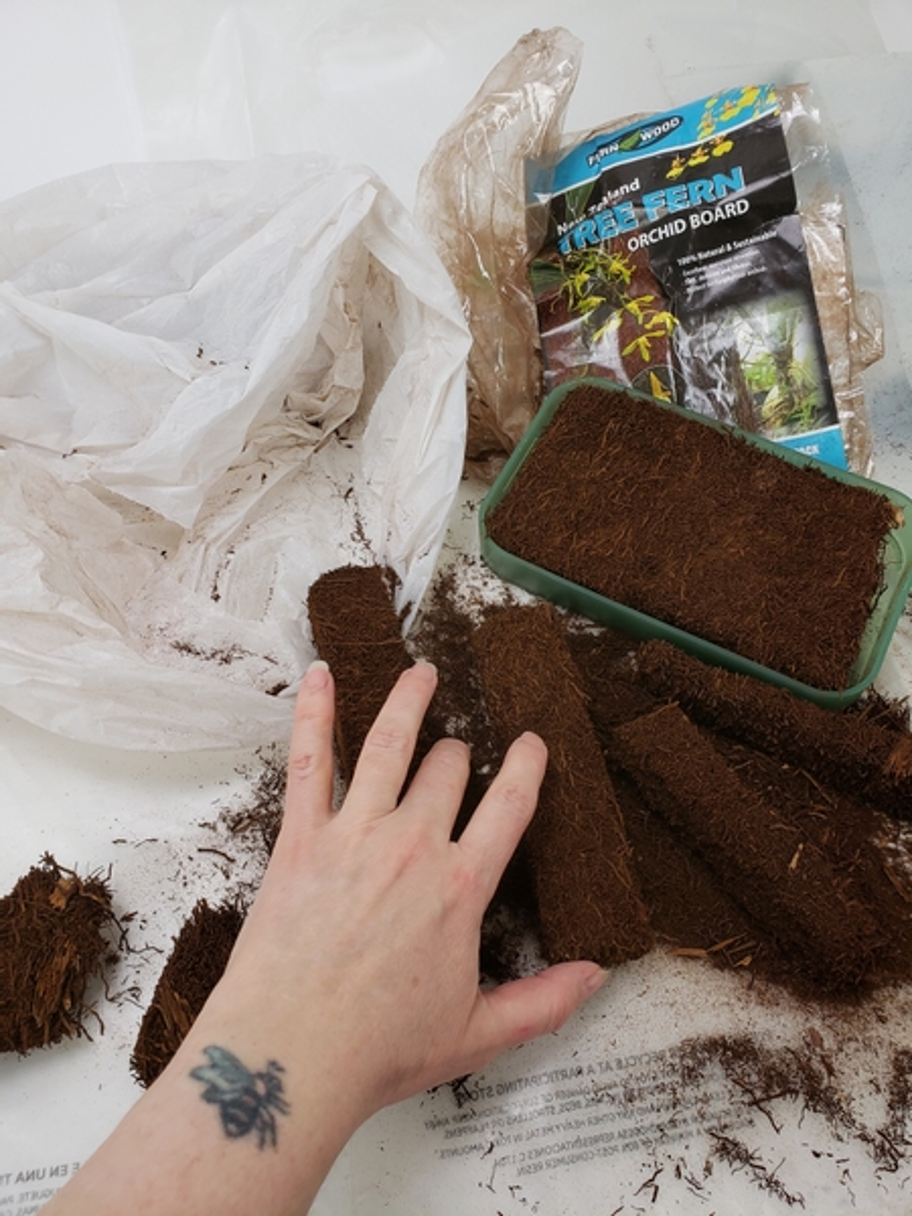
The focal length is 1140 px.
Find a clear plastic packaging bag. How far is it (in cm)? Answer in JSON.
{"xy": [497, 230], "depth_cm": 57.4}
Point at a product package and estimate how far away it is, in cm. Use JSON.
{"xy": [710, 268], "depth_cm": 57.6}
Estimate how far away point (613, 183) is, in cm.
58.1
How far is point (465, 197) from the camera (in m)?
0.57
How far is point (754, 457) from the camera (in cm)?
55.1
